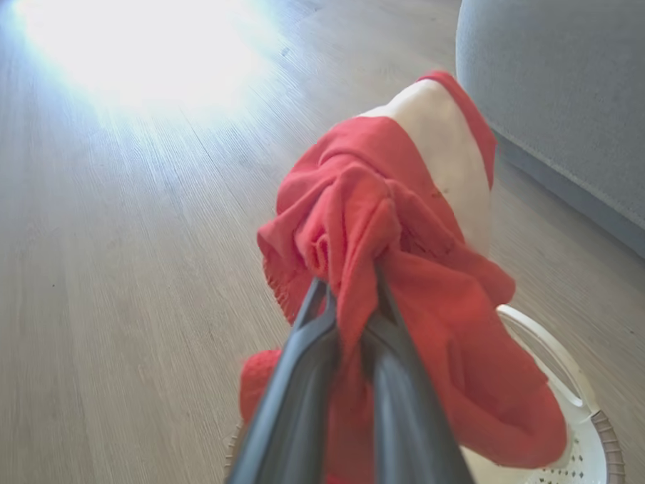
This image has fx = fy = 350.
Query: The spot at pixel (x=79, y=391) and the spot at pixel (x=6, y=237): distance, in centimetres? Round it.
Result: About 54 centimetres
Query: The spot at pixel (x=474, y=139) and the spot at pixel (x=521, y=432): distance, in centimetres? Round it.
Result: About 10 centimetres
Query: The spot at pixel (x=377, y=63) and the spot at pixel (x=563, y=227): distance, in centimetres? Round it.
Result: About 64 centimetres
Query: quick check: the spot at pixel (x=563, y=227) or the spot at pixel (x=591, y=134) closer to cam?
Result: The spot at pixel (x=591, y=134)
Query: Which is further into the scene, the spot at pixel (x=79, y=391) or the spot at pixel (x=6, y=237)?
Result: The spot at pixel (x=6, y=237)
Query: Looking at this photo, would you say the spot at pixel (x=377, y=63) is nearer to the camera than the spot at pixel (x=474, y=139)? Write 1 for yes and 0 for no.
Result: 0
